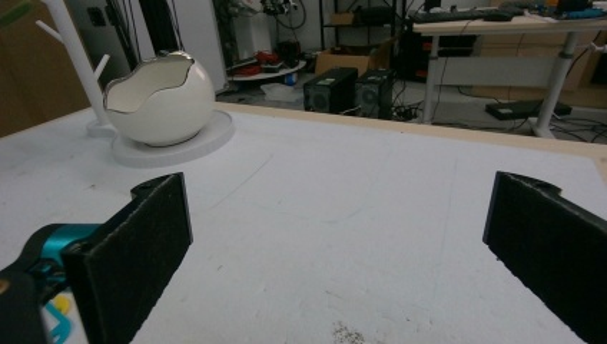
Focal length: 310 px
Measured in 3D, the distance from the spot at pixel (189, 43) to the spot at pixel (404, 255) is 2.39 meters.
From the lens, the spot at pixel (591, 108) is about 1.88 meters away.
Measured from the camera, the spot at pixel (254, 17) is 2.93 meters away.
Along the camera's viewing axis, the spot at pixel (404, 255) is 0.23 meters out.
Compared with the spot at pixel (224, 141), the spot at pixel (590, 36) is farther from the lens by 1.13 meters.
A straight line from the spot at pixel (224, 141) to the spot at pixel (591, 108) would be 2.39 meters long.
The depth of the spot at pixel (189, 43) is 2.23 meters.
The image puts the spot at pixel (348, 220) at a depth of 0.27 meters.
